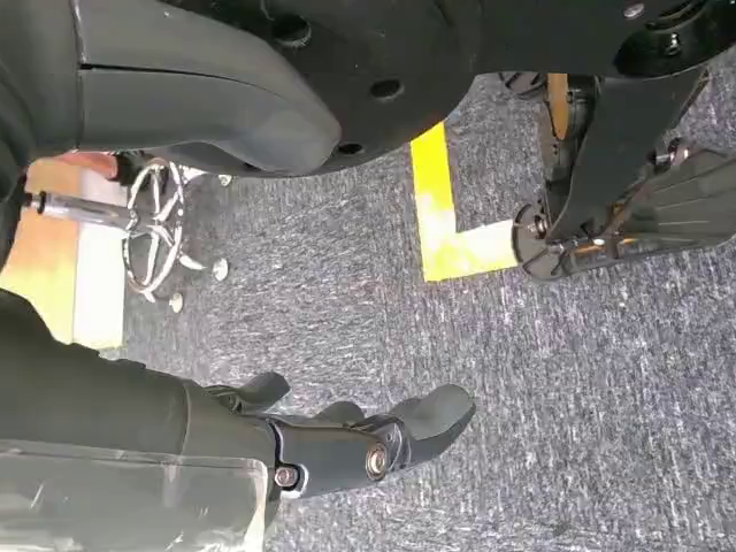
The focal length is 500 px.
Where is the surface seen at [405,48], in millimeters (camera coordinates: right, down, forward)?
(9, -54, 118)

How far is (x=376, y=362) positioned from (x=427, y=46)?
67.7 cm

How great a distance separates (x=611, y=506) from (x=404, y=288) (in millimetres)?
371

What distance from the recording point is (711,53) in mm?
210

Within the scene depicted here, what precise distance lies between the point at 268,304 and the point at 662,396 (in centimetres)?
66.6

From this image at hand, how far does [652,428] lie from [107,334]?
137.5 centimetres

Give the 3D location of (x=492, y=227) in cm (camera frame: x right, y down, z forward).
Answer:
(16.2, -6.4, 66.0)

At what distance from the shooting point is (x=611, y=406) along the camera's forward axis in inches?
21.68

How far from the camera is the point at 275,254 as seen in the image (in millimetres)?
957

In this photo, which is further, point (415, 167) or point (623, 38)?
point (415, 167)

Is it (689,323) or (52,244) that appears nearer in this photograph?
(689,323)

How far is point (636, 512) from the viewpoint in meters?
0.527

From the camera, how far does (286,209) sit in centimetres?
94.2

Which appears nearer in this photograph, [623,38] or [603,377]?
[623,38]

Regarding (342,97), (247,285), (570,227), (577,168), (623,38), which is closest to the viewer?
(342,97)

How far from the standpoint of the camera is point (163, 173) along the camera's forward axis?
115.5cm

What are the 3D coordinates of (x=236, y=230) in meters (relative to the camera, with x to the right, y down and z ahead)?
(-0.281, -0.096, 1.044)

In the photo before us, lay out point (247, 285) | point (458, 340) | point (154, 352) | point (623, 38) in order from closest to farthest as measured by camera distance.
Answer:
point (623, 38) → point (458, 340) → point (247, 285) → point (154, 352)

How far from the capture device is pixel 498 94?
672mm

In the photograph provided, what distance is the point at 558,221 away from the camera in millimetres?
457

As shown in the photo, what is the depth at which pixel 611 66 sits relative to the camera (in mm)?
214

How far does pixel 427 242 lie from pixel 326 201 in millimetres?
231

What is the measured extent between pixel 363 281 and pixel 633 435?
42.1cm
